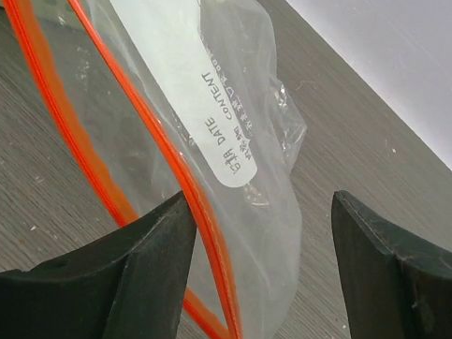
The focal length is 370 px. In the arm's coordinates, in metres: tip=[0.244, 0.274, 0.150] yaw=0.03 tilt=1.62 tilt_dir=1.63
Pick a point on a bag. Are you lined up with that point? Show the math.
Bag: pixel (149, 50)
Going straight down, the gripper lands at: (146, 304)
Gap right in the image ≈ -0.061 m
Gap up in the image ≈ 0.033 m
Image right, in the arm's axes = (cos(yaw), sin(yaw)) = (cos(0.03), sin(0.03)) = (1.000, 0.030)
Image up, in the arm's axes = (-sin(yaw), cos(yaw)) = (-0.030, 1.000)
Move = gap right × image right + gap up × image up = -0.061 × (1.000, 0.030) + 0.033 × (-0.030, 1.000) = (-0.062, 0.031) m
New position = tip + move = (0.244, 0.274) + (-0.062, 0.031) = (0.182, 0.305) m
Distance to move = √((-0.062)² + 0.031²) = 0.069 m
Lined up (within 0.02 m)? 0.069 ≥ 0.02, so no
